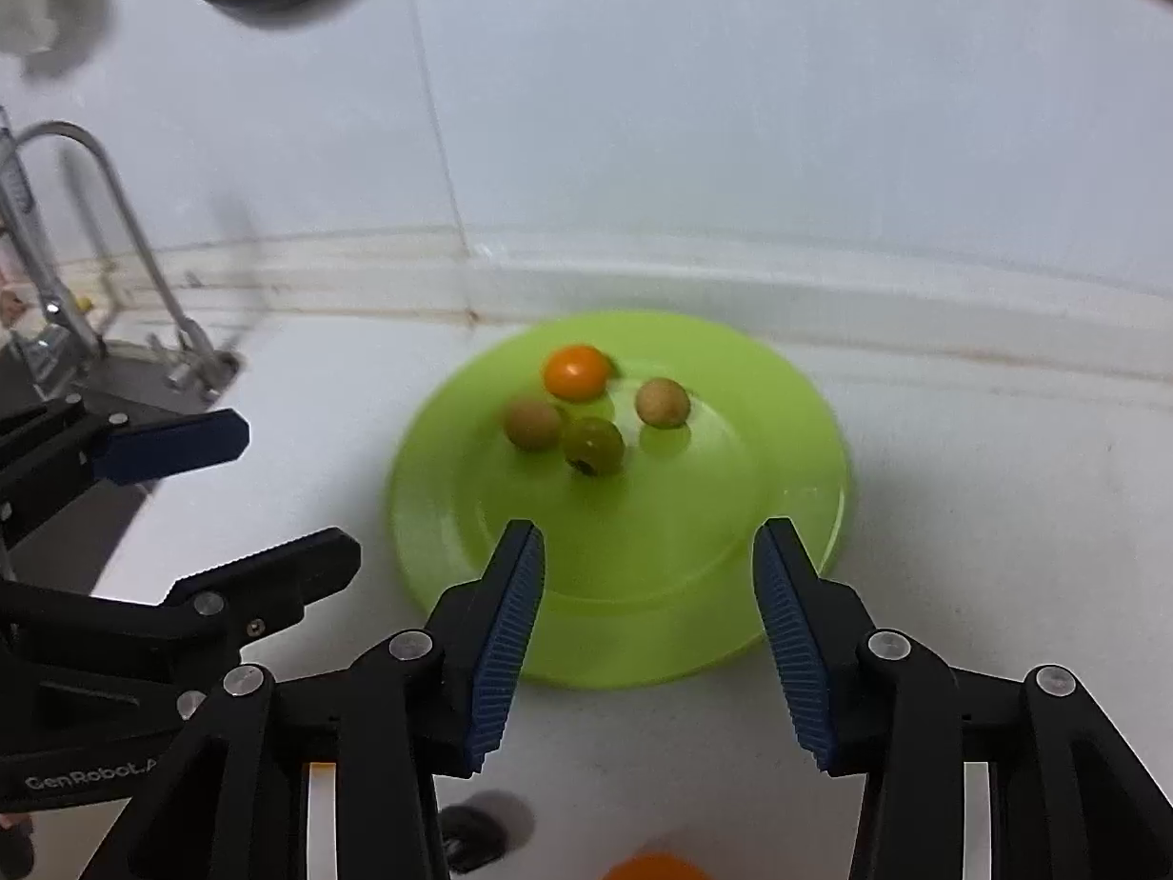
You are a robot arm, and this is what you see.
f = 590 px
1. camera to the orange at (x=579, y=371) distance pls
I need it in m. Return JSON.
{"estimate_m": 0.305}
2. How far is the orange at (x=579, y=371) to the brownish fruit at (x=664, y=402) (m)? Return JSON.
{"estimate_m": 0.047}
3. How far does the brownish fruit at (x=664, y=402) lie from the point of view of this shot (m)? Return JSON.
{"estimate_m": 0.296}
